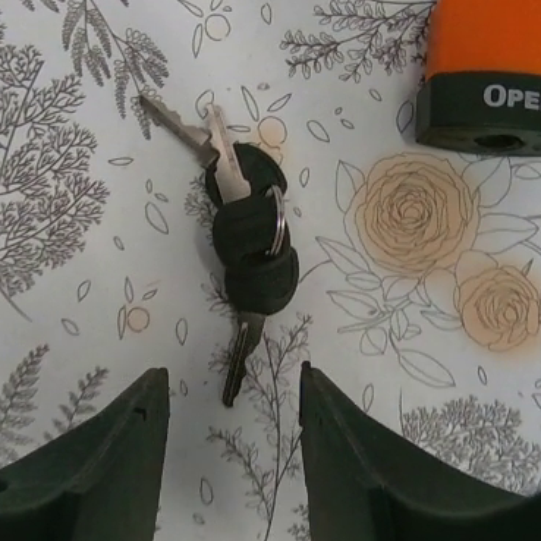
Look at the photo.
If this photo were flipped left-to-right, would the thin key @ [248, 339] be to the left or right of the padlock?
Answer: right
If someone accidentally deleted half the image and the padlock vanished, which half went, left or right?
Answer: right
